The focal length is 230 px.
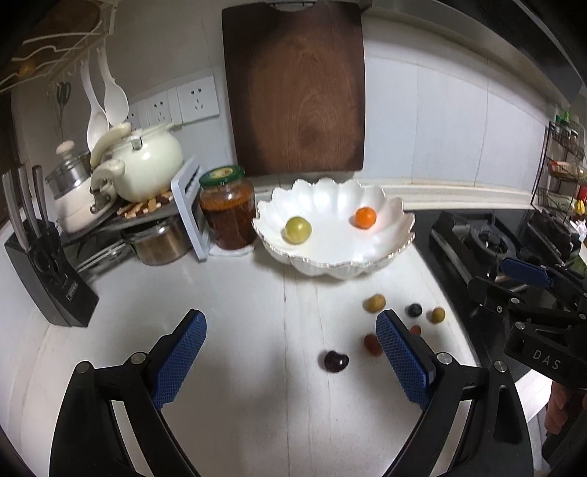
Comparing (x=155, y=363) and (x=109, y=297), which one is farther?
(x=109, y=297)

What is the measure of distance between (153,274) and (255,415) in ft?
1.102

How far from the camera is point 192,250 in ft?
1.455

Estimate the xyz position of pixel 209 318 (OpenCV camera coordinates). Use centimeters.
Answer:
(-12.2, 10.4, 31.3)

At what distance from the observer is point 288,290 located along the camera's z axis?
345mm

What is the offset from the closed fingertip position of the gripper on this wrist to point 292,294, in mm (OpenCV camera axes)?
(3, 34, 208)

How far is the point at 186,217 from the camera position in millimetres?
334

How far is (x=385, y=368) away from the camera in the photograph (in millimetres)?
231

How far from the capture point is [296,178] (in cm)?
50.4

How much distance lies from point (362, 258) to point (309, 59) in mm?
385

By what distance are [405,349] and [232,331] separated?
264mm

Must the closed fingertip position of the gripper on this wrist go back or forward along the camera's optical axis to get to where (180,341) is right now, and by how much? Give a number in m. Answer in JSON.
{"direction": "back", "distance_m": 0.051}

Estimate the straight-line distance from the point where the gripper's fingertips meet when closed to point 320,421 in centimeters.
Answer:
16.7

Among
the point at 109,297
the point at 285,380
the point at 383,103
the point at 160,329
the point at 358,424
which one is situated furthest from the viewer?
the point at 383,103

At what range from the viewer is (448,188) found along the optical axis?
0.504 m

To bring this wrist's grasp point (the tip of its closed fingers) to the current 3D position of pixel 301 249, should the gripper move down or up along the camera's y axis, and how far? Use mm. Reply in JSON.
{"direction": "up", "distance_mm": 34}

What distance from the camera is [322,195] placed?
0.497 m

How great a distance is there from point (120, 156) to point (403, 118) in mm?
581

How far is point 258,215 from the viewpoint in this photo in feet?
1.335

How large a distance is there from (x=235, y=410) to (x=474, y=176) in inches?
31.32

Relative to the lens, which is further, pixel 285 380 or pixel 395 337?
pixel 285 380

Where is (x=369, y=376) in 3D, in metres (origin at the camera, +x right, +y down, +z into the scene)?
(0.094, 0.151, 0.227)

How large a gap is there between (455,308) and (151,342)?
470mm

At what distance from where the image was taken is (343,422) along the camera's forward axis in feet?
0.614

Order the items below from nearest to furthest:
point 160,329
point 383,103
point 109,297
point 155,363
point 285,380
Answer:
point 155,363
point 285,380
point 160,329
point 109,297
point 383,103

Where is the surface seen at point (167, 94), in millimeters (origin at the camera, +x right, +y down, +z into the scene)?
(-263, -331, 343)

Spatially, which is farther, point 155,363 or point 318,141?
point 318,141
